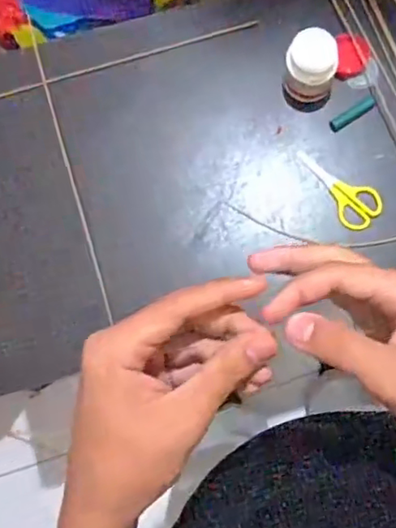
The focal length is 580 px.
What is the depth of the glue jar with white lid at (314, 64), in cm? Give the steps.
Edge pixels: (314, 27), (307, 112)
Actual size ≈ 9.9 cm
Size in the image = √((314 - 307)² + (112 - 27)²) = 85 px
Depth = focal length × actual size / size in the image = 580 × 9.9 / 85 = 67.6 cm
